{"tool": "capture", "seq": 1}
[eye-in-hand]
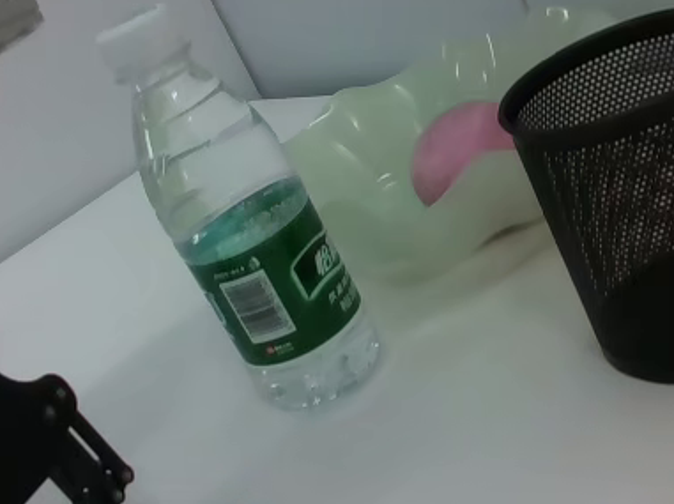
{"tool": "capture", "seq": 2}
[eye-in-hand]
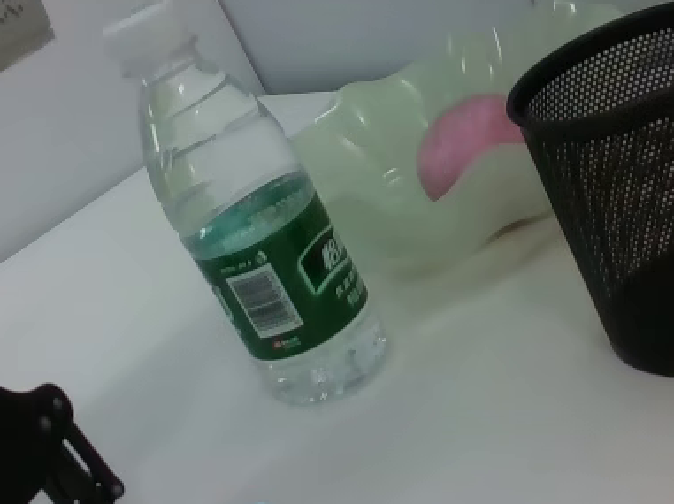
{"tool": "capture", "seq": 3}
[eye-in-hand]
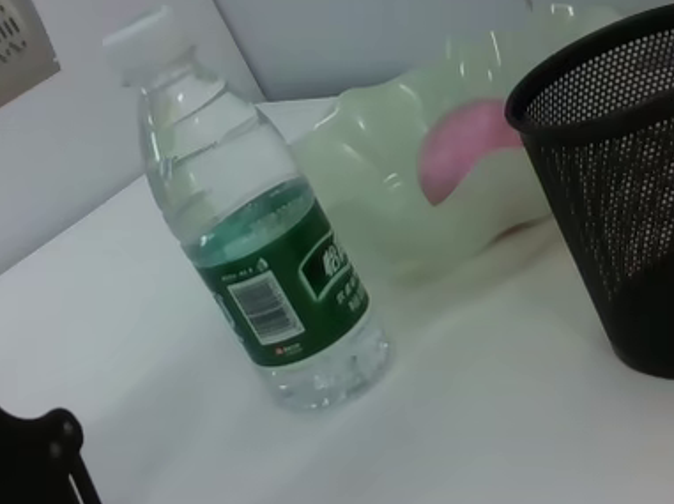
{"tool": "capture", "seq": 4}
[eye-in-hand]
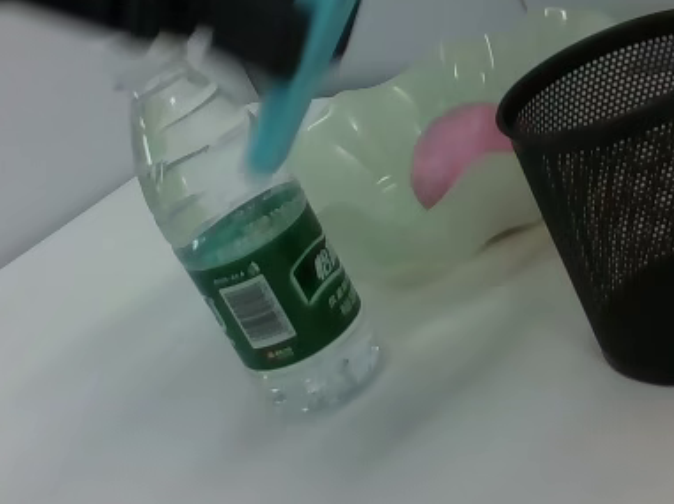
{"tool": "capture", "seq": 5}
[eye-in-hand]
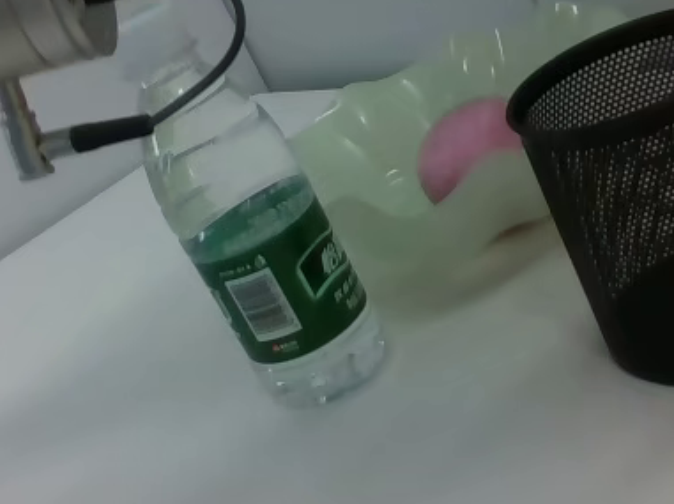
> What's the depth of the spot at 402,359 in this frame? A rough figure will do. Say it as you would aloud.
Forty-seven centimetres
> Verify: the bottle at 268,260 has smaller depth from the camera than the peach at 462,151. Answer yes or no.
Yes
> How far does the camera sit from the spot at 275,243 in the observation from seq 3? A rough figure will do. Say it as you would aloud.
Forty-three centimetres
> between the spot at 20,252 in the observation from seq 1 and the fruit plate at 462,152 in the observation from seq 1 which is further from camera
The spot at 20,252 in the observation from seq 1
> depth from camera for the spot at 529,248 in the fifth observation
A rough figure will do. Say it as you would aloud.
Fifty centimetres
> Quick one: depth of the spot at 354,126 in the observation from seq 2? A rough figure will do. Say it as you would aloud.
Sixty-four centimetres
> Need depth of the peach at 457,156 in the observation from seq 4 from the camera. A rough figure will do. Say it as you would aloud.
Fifty-one centimetres
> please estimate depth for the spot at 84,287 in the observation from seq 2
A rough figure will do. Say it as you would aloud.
Seventy-five centimetres
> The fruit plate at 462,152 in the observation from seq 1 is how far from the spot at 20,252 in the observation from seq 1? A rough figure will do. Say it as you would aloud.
Fifty-one centimetres
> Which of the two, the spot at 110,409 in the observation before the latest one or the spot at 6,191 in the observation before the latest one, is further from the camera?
The spot at 6,191 in the observation before the latest one
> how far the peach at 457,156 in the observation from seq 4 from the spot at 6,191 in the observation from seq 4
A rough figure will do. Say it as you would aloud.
Fifty-three centimetres
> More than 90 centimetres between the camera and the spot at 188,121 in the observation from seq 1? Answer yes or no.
No
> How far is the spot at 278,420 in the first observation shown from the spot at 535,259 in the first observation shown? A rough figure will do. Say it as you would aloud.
Fourteen centimetres
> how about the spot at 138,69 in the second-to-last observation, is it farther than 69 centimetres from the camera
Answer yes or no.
No
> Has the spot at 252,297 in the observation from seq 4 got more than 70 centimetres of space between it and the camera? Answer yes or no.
No
